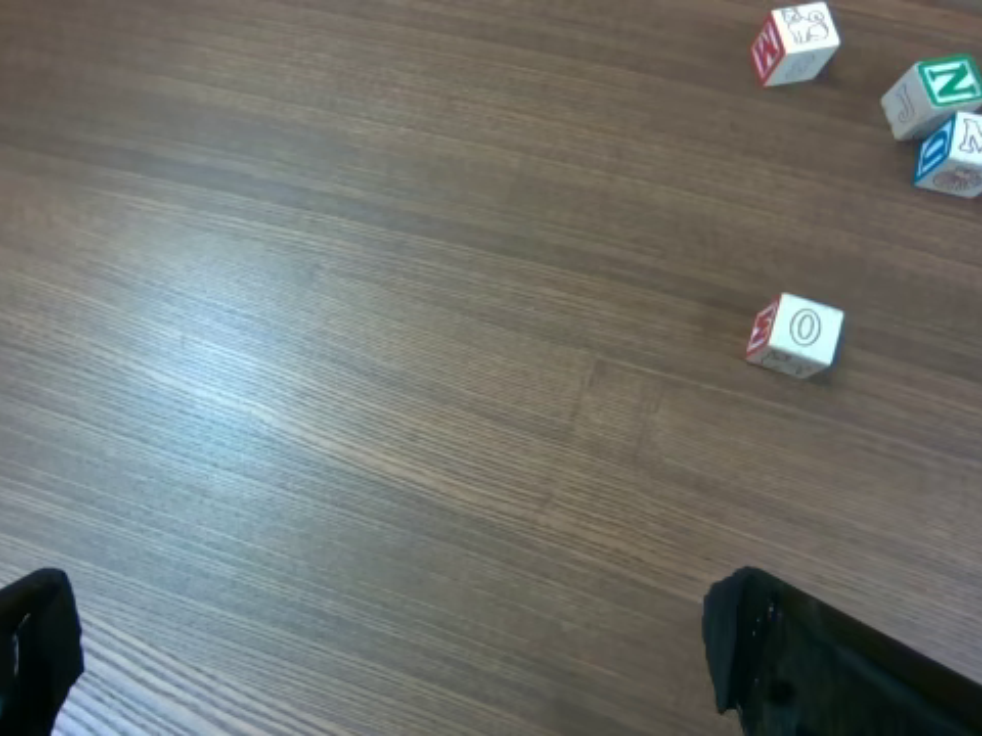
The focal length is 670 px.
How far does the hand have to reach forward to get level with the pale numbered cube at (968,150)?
28.7 centimeters.

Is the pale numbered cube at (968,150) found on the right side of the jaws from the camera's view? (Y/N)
Y.

